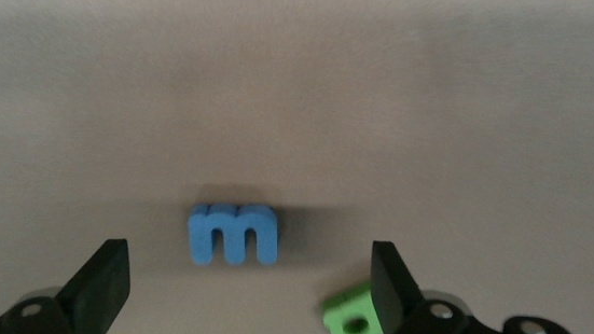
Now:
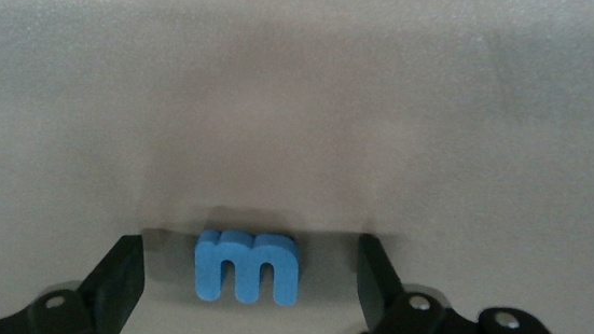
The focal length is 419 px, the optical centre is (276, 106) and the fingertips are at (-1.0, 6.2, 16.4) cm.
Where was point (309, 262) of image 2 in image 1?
[286, 225]
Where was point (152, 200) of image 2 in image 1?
[148, 182]
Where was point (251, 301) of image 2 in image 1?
[238, 262]
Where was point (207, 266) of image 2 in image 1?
[199, 235]
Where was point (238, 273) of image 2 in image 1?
[226, 239]
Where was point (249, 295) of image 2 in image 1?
[236, 257]
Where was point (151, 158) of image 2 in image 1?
[146, 146]
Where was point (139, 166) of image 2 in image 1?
[136, 154]
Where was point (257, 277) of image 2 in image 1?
[242, 241]
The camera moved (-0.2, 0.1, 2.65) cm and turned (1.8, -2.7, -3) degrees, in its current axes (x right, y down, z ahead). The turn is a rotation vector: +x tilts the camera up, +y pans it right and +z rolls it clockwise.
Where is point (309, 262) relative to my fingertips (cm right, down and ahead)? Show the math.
In image 1: (286, 225)
Lens distortion: small
Without the rotation = (286, 225) rotated by (-1.8, 2.7, 3) degrees = (299, 240)
Parallax in y = 240 - 262 = -22 px
Pixels from centre = 240 - 106 = 134 px
Depth = (focal length × move down - pixels from centre × move ahead) / parallax = (419 × 0.1 - 134 × 2.65) / (-22) = (41.9 - 355.1) / (-22) = -313.2 / (-22) = 14.2 cm
Right of the camera = (x - centre x) × depth / focal length = (309 - 276) × 14.2 / 419 = 1.1 cm
Down from the camera = (y - centre y) × depth / focal length = (262 - 106) × 14.2 / 419 = 5.3 cm
From the fingertips = (right, down, depth) - fingertips = (1.1, 5.3, 14.2) - (-1.0, 6.2, 16.4) = (2.1, -0.9, -2.2) cm
Between the fingers? maybe
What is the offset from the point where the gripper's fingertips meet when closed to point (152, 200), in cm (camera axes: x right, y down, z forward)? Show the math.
In image 1: (148, 182)
Lens distortion: small, but there's too little parallax to triangulate reliably
Estimated depth ≈ 14.9 cm
Right of the camera = (x - centre x) × depth / focal length = (152 - 276) × 14.9 / 419 = -4.4 cm
Down from the camera = (y - centre y) × depth / focal length = (200 - 106) × 14.9 / 419 = 3.3 cm
From the fingertips = (right, down, depth) - fingertips = (-4.4, 3.3, 14.9) - (-1.0, 6.2, 16.4) = (-3.4, -2.9, -1.5) cm
Between the fingers? no
